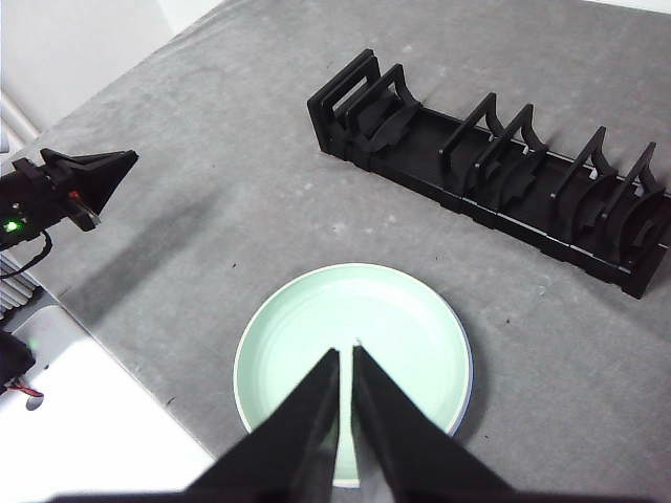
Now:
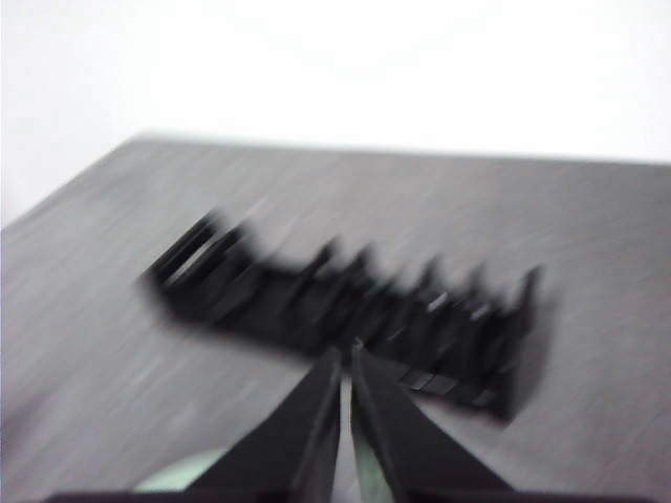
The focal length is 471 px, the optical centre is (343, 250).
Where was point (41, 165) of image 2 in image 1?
out of view
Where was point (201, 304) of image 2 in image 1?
[359, 135]
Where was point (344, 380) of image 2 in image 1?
[484, 229]
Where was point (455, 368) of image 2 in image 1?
[598, 239]
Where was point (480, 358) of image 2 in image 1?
[626, 235]
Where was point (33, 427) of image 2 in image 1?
[215, 212]
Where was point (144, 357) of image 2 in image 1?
[304, 174]
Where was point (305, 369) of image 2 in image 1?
[446, 212]
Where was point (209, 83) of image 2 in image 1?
out of view
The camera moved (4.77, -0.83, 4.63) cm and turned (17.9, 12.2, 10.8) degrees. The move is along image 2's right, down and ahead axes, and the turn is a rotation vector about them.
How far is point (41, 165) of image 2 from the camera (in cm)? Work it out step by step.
In image 1: out of view, so can't triangulate
Estimated depth: about 133.8 cm
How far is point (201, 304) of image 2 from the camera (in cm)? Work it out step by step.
In image 1: (359, 135)
Lens distortion: small
Without the rotation = (359, 135) rotated by (-17.9, -12.2, -10.8) degrees = (251, 292)
Shift in x = 251 - 201 = 50 px
Pixels from centre = 251 - 343 = -92 px
Depth = (focal length * move right - pixels from centre * move ahead) / shift = (471 * 4.77 - (-92) * 4.63) / 50 = (2246.67 - (-425.96)) / 50 = 2672.63 / 50 = 53.5 cm
